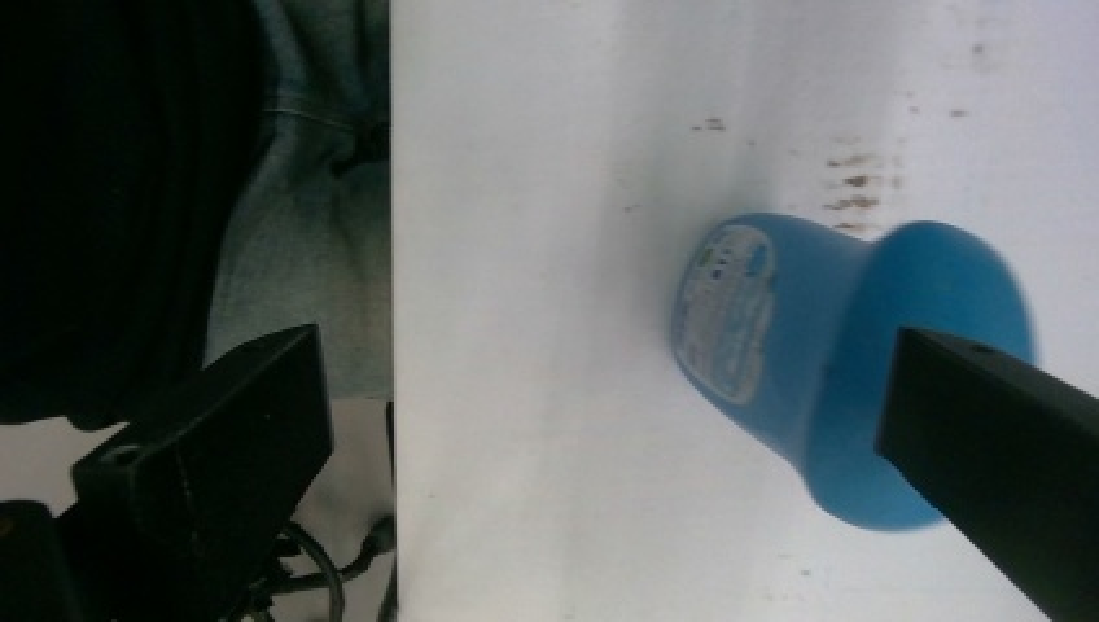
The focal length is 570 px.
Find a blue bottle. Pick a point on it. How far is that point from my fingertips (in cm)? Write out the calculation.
Where the fingertips would meet: at (593, 342), depth ≈ 11.2 cm
Blue bottle: at (799, 296), depth ≈ 17.6 cm
Ahead = object depth - fingertip depth = 17.6 - 11.2 = 6.4 cm
Right of the fingertips ≈ 7.0 cm
Down from the fingertips ≈ -1.1 cm
Total distance = √(ahead² + right² + down²) = √(6.4² + 7.0² + (-1.1)²) = 9.5 cm
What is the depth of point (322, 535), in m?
1.07
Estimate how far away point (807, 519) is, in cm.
32.1
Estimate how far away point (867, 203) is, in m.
0.29
